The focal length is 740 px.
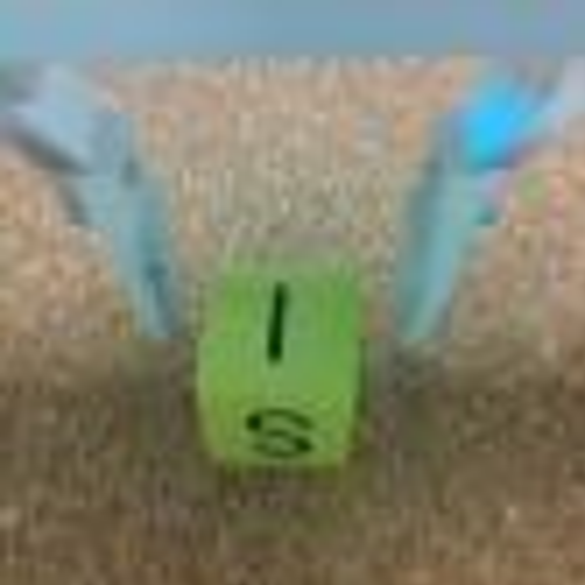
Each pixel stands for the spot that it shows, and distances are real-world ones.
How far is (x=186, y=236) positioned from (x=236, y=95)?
0.07m

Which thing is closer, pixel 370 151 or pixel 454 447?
pixel 454 447

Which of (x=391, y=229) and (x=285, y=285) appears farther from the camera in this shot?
(x=391, y=229)

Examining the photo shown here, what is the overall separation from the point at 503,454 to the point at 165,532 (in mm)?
82

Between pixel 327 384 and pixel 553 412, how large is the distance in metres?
0.07

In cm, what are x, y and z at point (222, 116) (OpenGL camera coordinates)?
(-2.4, 6.0, -25.3)

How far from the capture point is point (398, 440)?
18.1 centimetres

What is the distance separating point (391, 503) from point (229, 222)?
97 mm

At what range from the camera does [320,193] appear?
231 millimetres

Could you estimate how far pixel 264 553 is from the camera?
0.17m

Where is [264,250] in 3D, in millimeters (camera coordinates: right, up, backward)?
(-8, 12, -218)

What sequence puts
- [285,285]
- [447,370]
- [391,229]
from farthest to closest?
[391,229], [447,370], [285,285]

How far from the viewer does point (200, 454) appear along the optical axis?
0.18 meters

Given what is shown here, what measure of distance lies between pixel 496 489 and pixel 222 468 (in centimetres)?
6.5

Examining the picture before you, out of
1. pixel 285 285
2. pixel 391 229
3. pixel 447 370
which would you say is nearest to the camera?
pixel 285 285

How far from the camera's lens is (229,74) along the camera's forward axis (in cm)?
26.6

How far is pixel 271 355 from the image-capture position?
0.505 ft

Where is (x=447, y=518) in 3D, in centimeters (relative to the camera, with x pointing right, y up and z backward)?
(3.5, -5.2, -17.0)

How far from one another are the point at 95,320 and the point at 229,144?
3.06 inches

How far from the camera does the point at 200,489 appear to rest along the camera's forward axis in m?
0.17

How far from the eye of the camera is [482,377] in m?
0.19

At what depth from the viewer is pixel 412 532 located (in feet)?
0.55

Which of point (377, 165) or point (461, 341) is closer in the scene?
point (461, 341)
